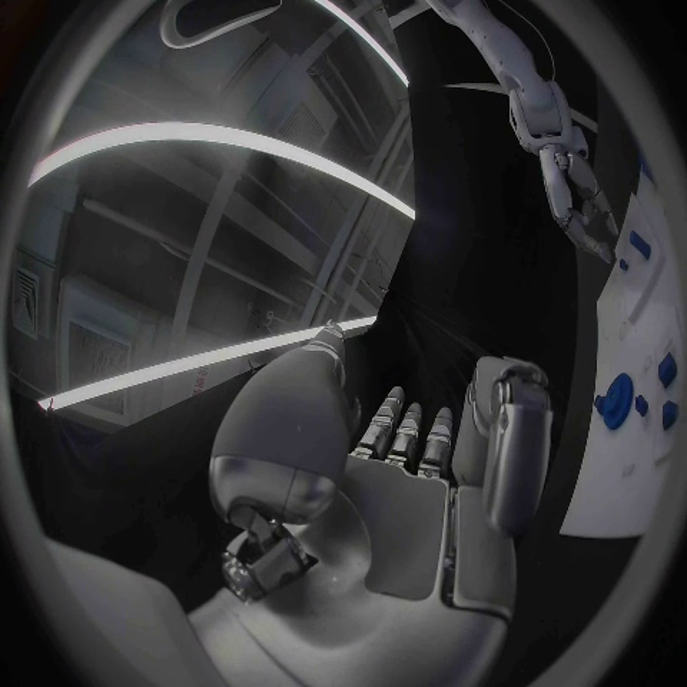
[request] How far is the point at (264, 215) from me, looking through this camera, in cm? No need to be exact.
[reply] 187 cm
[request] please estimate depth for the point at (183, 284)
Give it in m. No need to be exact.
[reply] 1.40 m
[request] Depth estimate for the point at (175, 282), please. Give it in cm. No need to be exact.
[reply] 134 cm
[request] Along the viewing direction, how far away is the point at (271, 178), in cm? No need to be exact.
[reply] 176 cm
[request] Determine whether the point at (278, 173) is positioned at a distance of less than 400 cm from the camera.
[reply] Yes
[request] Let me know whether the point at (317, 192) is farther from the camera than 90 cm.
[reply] Yes
